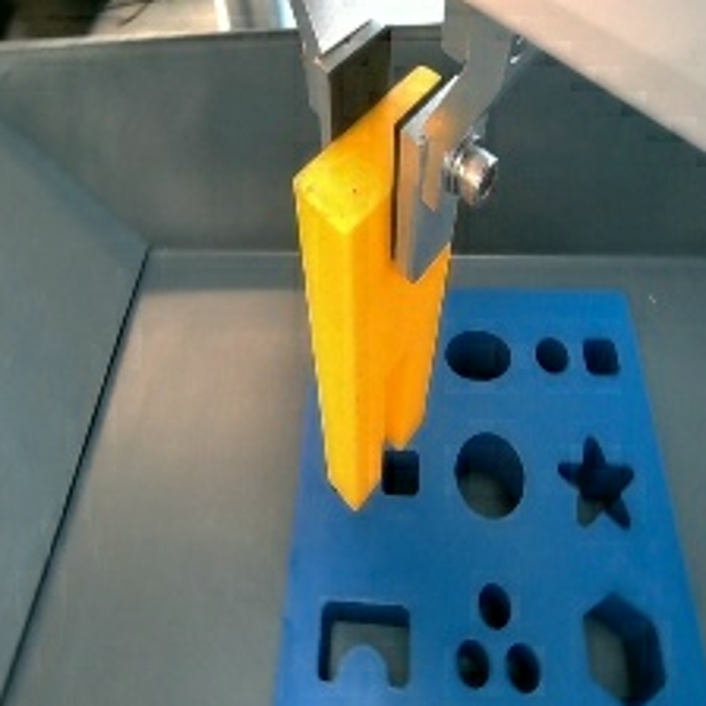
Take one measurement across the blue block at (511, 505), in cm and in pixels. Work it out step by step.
Physical size ≈ 22.5 cm
Opposite edges: (297, 505), (669, 505)
Size in pixels = 669 − 297 = 372 px
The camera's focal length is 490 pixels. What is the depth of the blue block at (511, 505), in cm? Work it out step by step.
Depth = focal length × physical size / size in pixels = 490 × 22.5 / 372 = 29.6 cm
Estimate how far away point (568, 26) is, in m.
0.069
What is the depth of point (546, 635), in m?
0.267
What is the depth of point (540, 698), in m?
0.254
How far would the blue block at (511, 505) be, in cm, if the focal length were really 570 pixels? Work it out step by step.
Depth = focal length × physical size / size in pixels = 570 × 22.5 / 372 = 34.5 cm
